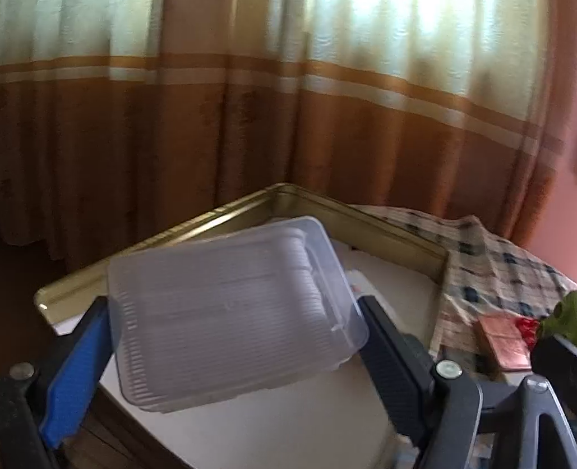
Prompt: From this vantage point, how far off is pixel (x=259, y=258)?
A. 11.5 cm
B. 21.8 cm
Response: A.

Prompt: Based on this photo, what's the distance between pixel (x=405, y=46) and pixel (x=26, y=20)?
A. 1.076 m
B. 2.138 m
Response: A.

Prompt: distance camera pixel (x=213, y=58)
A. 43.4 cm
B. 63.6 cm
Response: B.

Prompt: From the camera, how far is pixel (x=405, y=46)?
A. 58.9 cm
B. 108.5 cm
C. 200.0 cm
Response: A.

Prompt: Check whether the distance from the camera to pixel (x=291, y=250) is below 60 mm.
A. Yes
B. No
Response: B.

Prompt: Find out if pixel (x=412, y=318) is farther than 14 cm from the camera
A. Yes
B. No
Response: A.

